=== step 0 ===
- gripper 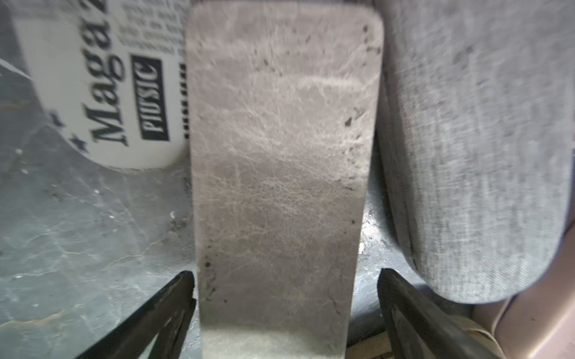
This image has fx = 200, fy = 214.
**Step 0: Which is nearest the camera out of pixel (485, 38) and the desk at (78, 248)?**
Pixel (485, 38)

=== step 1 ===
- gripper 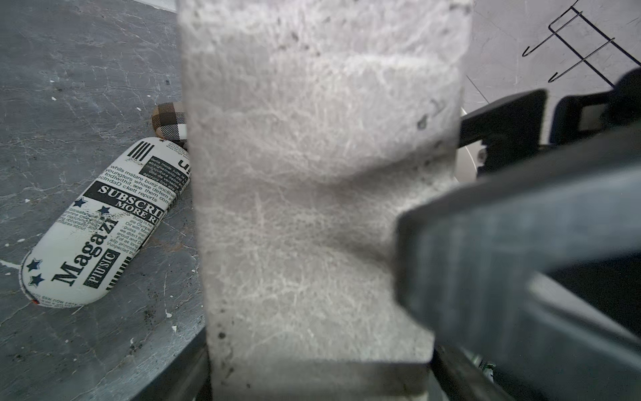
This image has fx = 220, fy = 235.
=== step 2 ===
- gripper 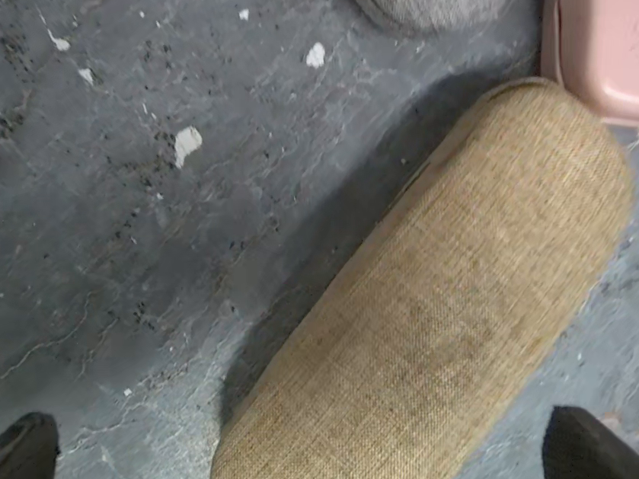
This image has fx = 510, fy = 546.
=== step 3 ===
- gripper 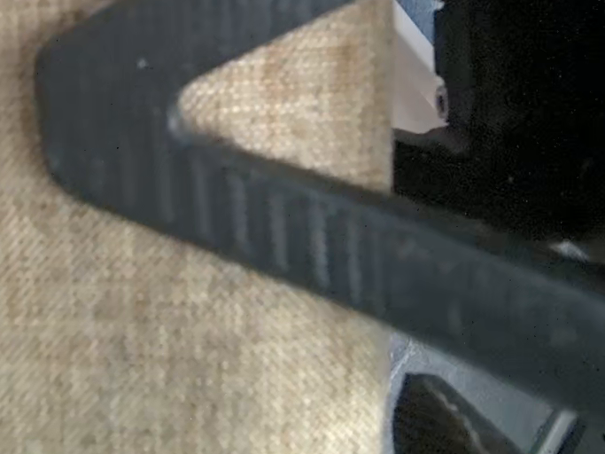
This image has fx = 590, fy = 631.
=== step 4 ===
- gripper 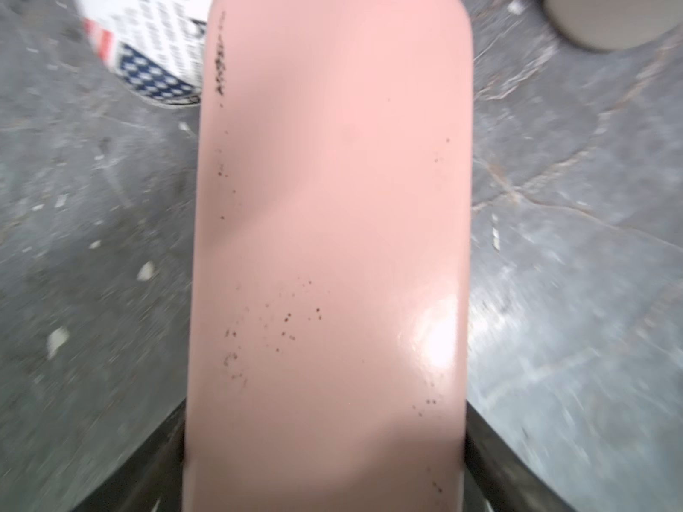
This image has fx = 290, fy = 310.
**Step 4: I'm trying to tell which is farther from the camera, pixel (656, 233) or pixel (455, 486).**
Pixel (656, 233)

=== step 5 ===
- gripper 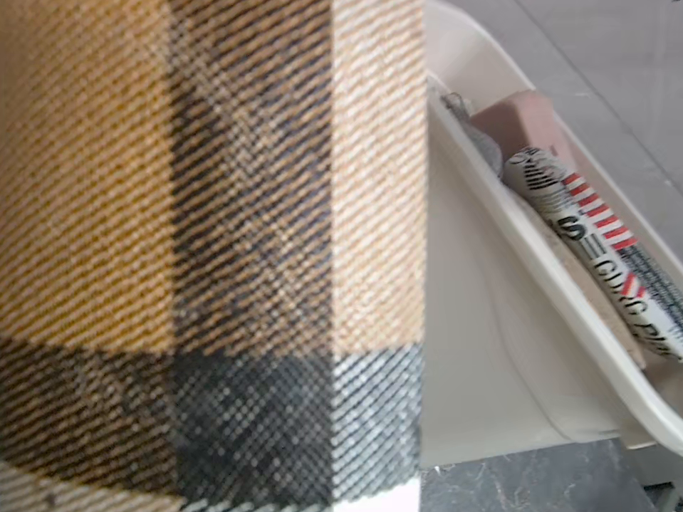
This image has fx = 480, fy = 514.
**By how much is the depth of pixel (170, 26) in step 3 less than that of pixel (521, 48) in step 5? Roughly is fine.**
0.66 metres

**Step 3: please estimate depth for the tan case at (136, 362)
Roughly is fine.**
0.07 metres

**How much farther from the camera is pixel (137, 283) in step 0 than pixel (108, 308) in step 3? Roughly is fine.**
0.05 metres

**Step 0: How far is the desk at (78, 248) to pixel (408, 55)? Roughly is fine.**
0.18 metres

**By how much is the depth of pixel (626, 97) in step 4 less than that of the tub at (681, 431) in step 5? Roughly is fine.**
0.14 metres

